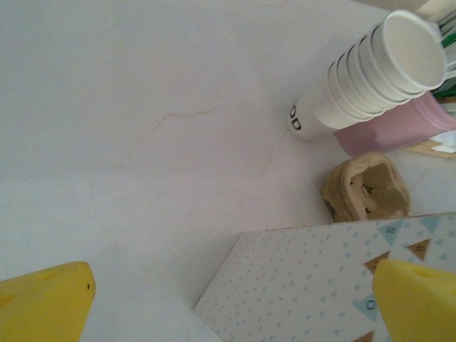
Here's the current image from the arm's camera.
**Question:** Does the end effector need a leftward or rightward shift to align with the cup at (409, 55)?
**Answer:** right

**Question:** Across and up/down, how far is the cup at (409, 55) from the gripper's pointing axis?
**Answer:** right: 17.8 centimetres / up: 5.6 centimetres

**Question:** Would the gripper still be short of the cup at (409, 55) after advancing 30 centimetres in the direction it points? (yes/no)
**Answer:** no

